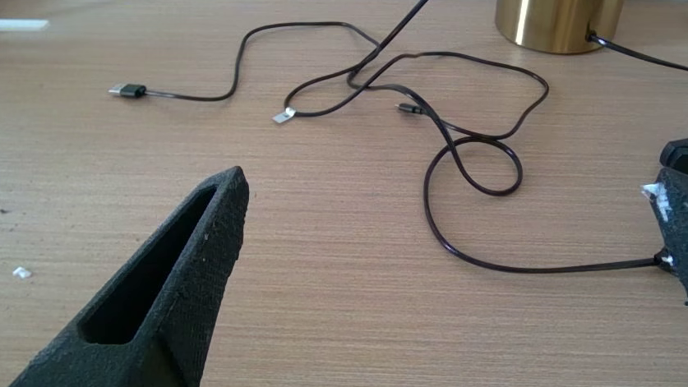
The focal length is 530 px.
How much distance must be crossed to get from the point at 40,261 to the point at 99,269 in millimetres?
42

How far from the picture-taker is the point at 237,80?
50.2cm

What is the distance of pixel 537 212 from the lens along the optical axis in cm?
36.2

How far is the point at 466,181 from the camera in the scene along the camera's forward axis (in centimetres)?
38.8

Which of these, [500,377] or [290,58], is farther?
[290,58]

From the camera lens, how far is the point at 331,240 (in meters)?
0.361

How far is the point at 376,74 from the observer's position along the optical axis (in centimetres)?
49.0

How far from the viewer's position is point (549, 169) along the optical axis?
0.389 meters

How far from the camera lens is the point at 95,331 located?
0.262 ft

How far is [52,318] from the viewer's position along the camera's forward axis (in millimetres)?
341

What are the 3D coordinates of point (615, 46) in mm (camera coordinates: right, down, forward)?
(247, -134, 459)

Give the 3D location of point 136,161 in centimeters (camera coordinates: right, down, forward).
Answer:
(-15.8, -2.5, 43.4)

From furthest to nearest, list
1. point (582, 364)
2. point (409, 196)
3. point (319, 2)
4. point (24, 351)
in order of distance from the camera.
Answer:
point (319, 2) > point (409, 196) > point (24, 351) > point (582, 364)

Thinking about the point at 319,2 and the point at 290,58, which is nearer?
the point at 290,58

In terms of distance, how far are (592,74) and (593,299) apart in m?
0.247

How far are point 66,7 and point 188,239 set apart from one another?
24.55 inches

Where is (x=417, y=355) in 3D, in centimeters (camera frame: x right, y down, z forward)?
(4.2, 9.1, 29.8)

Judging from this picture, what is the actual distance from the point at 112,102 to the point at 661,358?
466mm

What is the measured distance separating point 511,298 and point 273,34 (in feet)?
1.205

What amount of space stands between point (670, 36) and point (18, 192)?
1.933 ft

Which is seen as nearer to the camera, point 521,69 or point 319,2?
point 521,69

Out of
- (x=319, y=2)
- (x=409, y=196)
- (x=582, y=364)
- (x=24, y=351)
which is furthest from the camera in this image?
(x=319, y=2)

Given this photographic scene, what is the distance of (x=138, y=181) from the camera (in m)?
0.419
